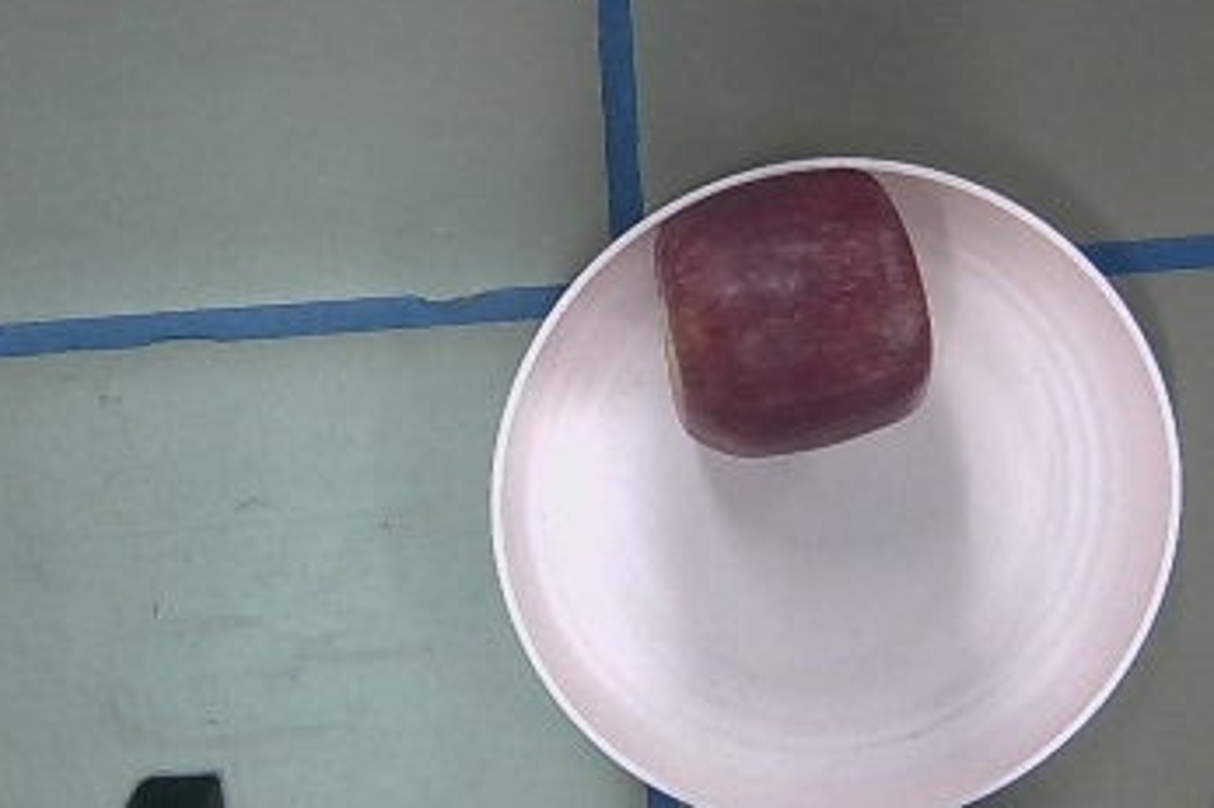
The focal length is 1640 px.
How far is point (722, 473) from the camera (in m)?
0.49
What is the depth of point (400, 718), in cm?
50.5
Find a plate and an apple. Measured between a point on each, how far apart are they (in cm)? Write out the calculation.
Plate: pixel (844, 634), depth ~ 49.7 cm
Apple: pixel (792, 285), depth ~ 40.3 cm
Difference across the image ~ 10.2 cm
Depth difference = 49.7 - 40.3 = 9.4 cm
Distance = sqrt(difference across the image**2 + depth difference**2) = sqrt(10.2**2 + 9.4**2) = 13.9 cm
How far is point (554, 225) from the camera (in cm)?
47.9
